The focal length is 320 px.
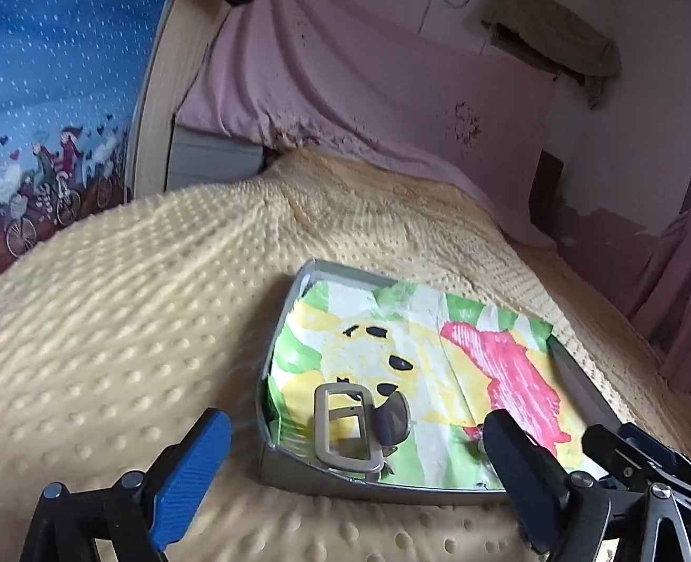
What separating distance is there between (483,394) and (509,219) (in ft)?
4.294

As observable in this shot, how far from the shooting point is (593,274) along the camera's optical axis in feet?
3.844

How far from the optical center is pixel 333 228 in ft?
1.694

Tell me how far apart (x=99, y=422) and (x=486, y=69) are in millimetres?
1915

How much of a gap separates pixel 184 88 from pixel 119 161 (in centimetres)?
50.4

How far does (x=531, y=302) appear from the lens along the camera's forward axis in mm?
553

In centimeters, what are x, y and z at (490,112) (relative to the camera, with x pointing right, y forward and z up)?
(72.9, 140.3, 90.0)

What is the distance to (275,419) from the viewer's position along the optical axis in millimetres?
144

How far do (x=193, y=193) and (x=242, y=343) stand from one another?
0.357m

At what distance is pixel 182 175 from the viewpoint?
120.2cm

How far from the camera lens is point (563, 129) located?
1.398 m

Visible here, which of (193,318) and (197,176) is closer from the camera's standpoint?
(193,318)

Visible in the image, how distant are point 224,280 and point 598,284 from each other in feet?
4.863

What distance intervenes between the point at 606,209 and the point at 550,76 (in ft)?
2.745

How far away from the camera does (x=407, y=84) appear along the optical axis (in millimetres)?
1361

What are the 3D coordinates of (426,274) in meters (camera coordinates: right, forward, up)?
(0.125, 0.497, 0.011)

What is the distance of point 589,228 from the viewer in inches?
49.94

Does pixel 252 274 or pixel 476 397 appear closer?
pixel 476 397

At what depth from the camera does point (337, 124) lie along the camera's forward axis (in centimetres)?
124.2

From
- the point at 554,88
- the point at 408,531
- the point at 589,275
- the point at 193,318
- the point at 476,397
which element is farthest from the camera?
the point at 554,88

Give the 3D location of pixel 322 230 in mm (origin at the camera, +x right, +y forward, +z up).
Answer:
(-35, 496, 78)

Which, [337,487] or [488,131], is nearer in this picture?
[337,487]

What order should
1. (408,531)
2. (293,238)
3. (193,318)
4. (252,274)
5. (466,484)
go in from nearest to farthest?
1. (408,531)
2. (466,484)
3. (193,318)
4. (252,274)
5. (293,238)
